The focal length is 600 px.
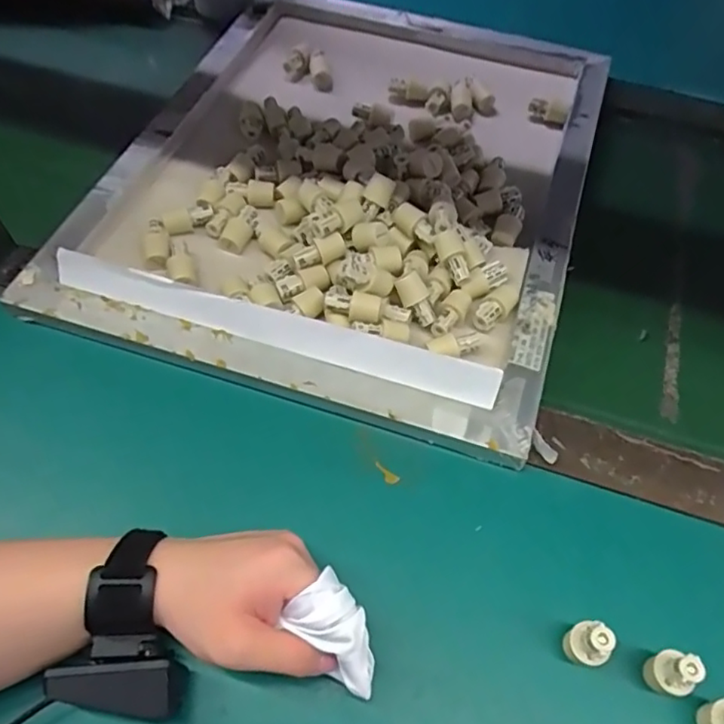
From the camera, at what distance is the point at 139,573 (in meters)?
0.33

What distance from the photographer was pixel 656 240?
55.6 centimetres

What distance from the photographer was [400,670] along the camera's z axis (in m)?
0.36

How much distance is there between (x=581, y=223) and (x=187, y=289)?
0.34 meters

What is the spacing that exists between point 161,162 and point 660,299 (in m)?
0.48

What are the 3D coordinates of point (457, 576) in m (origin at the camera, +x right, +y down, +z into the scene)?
(0.064, 0.143, 0.389)

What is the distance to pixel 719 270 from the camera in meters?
0.55

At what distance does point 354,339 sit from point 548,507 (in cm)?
18.2

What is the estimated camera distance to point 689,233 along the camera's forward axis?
0.57 metres

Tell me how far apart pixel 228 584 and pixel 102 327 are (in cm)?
24.4

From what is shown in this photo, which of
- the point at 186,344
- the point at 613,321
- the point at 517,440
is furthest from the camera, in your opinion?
the point at 613,321

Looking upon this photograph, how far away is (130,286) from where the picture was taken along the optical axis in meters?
0.47

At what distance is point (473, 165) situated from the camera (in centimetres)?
57.8

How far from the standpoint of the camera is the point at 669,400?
0.47m

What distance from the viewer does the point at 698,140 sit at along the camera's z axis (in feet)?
2.17

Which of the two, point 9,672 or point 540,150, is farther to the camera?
point 540,150

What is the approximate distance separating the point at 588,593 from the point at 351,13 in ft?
2.31

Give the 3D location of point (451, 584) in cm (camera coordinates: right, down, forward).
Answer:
(5.9, 14.7, 38.7)

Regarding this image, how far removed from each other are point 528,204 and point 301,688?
0.44 meters

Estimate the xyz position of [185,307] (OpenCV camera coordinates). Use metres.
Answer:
(-0.135, -0.042, 0.463)

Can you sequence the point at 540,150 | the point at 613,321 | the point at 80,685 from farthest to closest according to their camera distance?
1. the point at 540,150
2. the point at 613,321
3. the point at 80,685

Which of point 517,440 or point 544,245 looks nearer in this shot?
point 517,440

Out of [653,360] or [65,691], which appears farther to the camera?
[653,360]
